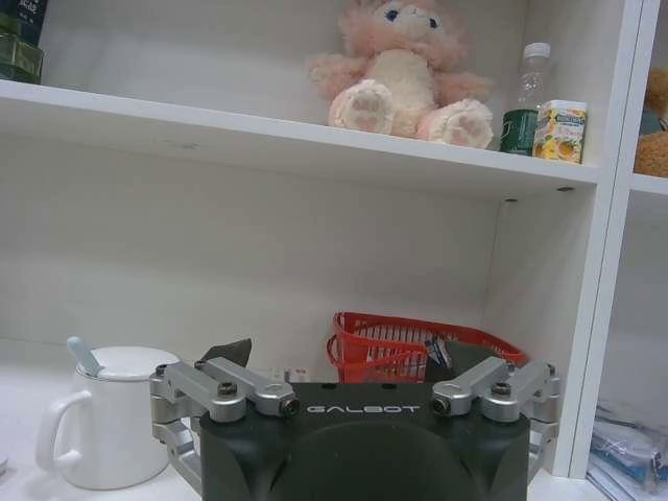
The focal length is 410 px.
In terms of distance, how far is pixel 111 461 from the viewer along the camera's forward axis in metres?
0.328

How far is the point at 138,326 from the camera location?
2.172 ft

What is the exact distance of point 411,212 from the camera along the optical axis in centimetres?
67.2

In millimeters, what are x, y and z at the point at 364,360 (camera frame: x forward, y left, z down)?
(501, -42, 131)

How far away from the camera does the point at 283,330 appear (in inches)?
26.42

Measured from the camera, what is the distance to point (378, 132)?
45.5 centimetres

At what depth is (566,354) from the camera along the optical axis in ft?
1.496

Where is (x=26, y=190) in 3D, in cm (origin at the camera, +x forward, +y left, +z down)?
(64.8, 48.6, -10.2)

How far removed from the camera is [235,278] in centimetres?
66.5

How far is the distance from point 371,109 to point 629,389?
26.38 inches

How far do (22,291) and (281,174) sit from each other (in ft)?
1.507

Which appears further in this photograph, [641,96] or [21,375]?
[21,375]

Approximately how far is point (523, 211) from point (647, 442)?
1.040 ft

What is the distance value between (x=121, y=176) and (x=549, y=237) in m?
0.637

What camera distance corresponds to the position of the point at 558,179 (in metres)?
0.448

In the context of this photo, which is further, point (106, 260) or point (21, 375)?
point (106, 260)

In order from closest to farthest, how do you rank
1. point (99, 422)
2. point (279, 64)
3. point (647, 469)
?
point (99, 422)
point (647, 469)
point (279, 64)

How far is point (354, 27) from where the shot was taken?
0.571 m

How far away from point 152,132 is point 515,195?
0.494 metres

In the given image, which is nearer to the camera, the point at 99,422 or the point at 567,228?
the point at 99,422

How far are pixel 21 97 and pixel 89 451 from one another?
353 mm

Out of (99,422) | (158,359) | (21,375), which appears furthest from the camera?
(21,375)

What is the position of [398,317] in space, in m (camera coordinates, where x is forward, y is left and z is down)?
(0.667, -0.111, 0.104)
